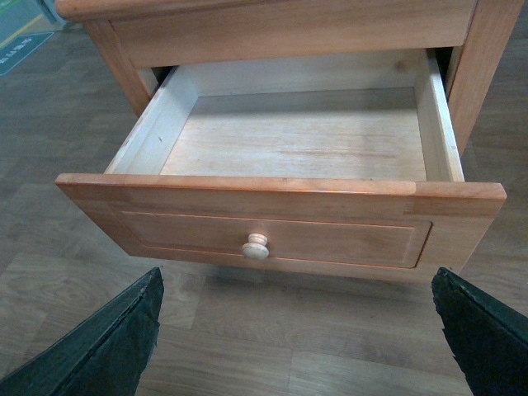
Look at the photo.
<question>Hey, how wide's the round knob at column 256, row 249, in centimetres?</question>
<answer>About 2.0 centimetres</answer>
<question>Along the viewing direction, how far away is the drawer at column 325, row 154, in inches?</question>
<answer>About 16.3 inches</answer>
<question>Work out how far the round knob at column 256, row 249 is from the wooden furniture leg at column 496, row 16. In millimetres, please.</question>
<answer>About 305 millimetres</answer>
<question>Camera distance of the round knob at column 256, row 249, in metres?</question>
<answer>About 0.297 metres</answer>
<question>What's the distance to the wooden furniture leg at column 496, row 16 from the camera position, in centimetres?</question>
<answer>About 29.8 centimetres</answer>
